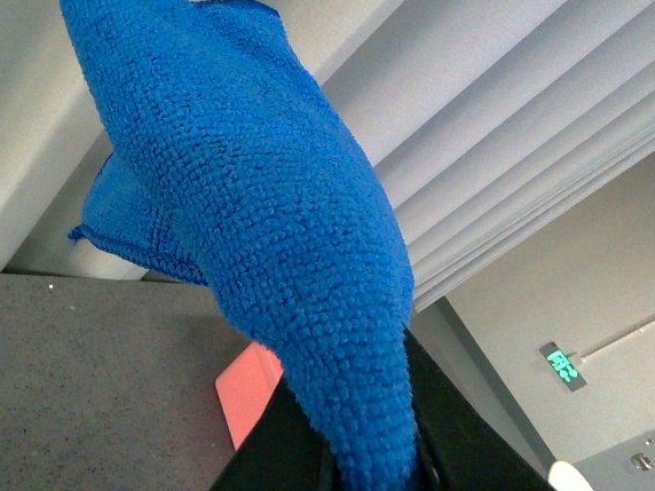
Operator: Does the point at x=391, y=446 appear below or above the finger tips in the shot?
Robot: Below
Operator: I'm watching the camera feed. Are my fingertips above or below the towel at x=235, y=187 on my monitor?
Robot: Below
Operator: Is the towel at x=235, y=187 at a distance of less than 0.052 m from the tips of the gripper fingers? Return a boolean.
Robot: True
